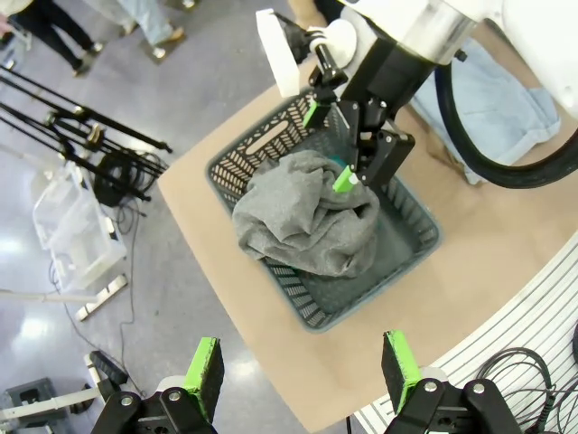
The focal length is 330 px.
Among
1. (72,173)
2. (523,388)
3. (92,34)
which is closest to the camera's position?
(523,388)

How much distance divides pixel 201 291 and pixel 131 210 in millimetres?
593

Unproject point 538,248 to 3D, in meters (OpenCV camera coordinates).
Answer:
(0.451, 0.047, 0.464)

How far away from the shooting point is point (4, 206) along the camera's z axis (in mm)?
1966

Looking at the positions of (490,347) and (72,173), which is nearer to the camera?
(490,347)

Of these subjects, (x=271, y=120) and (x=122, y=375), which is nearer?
(x=271, y=120)

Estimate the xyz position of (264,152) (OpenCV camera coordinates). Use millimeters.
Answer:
(-37, -115, 535)

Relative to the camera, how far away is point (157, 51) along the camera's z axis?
1.667 metres

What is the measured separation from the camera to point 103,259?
4.771 feet

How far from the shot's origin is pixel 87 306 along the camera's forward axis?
5.258 feet

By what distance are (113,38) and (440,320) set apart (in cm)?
247.1

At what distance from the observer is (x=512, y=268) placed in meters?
0.473

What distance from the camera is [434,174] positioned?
20.66 inches

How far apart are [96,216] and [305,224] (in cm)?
147.8

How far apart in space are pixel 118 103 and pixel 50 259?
3.646ft

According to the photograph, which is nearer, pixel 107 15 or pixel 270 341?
pixel 270 341

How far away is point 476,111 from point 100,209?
5.386ft

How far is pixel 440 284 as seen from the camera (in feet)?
1.637

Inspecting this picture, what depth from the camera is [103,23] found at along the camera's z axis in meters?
1.903

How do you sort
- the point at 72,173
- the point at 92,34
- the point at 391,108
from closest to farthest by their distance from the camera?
the point at 391,108, the point at 72,173, the point at 92,34

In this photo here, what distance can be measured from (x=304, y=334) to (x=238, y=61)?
146.7 cm

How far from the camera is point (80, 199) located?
140.7 centimetres

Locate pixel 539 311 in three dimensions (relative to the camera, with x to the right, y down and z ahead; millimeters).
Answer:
(459, 162, 454)
